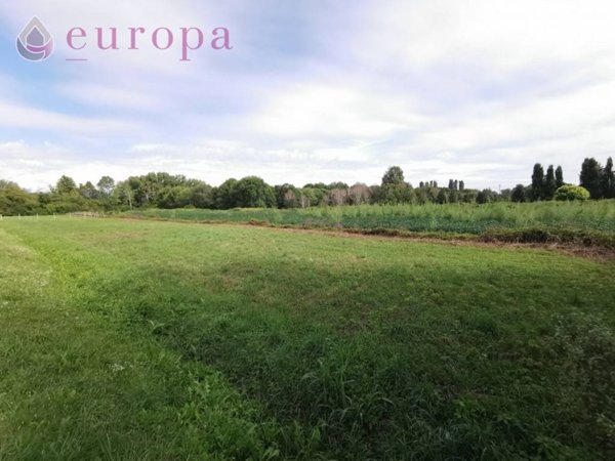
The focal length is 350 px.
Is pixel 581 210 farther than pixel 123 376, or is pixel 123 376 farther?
pixel 581 210

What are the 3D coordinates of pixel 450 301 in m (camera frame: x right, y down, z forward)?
(2.32, 1.16, 5.64)

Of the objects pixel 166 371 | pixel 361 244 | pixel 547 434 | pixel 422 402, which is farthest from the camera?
pixel 361 244

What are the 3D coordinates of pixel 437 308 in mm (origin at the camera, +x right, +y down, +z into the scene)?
(1994, 1206, 5344)

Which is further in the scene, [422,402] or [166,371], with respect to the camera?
[166,371]

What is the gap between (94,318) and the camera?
549 cm

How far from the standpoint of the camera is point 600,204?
50.5 ft

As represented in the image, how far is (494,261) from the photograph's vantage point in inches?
346

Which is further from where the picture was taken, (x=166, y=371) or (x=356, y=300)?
(x=356, y=300)

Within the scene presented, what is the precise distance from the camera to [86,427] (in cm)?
273

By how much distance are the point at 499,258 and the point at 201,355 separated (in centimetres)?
818

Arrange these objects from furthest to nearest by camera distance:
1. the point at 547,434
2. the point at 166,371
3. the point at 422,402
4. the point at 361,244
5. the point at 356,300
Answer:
the point at 361,244
the point at 356,300
the point at 166,371
the point at 422,402
the point at 547,434

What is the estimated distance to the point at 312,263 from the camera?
8.91 meters

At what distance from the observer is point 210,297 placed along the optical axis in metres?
6.28

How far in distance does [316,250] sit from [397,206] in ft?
42.6

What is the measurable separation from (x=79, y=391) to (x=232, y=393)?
4.70 ft

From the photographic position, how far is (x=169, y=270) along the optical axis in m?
8.47

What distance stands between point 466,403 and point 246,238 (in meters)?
13.0

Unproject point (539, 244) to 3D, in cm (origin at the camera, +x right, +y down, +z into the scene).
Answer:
(798, 48, 1195)

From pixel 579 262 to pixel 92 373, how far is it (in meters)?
10.3

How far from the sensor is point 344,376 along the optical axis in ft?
12.2

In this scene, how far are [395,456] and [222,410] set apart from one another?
162 cm

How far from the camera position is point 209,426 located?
306 centimetres
